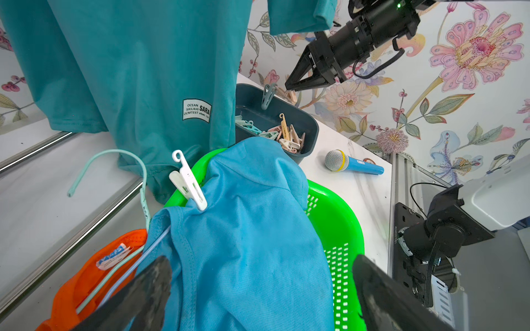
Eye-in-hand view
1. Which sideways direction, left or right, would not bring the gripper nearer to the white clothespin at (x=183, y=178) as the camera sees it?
Right
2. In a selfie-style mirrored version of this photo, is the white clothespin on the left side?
No
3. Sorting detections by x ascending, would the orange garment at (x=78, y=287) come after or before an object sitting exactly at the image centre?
Before
